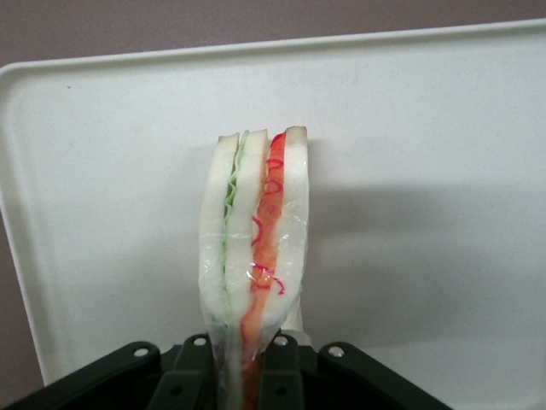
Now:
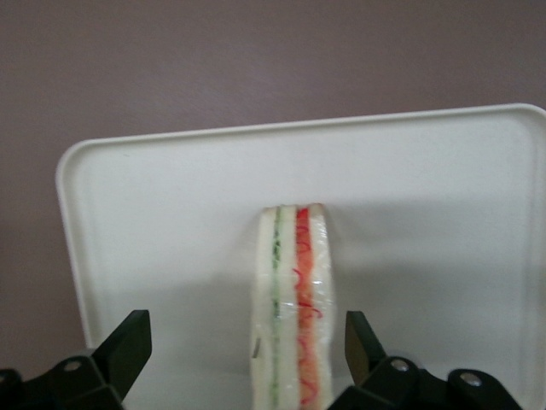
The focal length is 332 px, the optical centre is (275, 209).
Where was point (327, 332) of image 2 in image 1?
moved
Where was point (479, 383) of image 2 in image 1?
on the gripper
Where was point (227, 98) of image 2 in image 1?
[194, 9]
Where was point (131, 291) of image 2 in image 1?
[82, 256]
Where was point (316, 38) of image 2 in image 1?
out of view
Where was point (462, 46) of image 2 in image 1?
out of view
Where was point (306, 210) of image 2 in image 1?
moved
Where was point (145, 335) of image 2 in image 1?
on the gripper
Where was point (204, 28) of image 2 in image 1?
out of view
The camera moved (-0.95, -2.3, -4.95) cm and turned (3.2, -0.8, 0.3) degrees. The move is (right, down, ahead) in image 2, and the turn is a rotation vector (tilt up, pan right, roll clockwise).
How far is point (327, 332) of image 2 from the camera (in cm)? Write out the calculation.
Match in image 1: it moved, so can't triangulate
Depth: about 19.2 cm
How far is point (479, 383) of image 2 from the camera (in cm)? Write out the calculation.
Match in image 1: it moves with the camera, so can't triangulate
Depth: about 9.3 cm
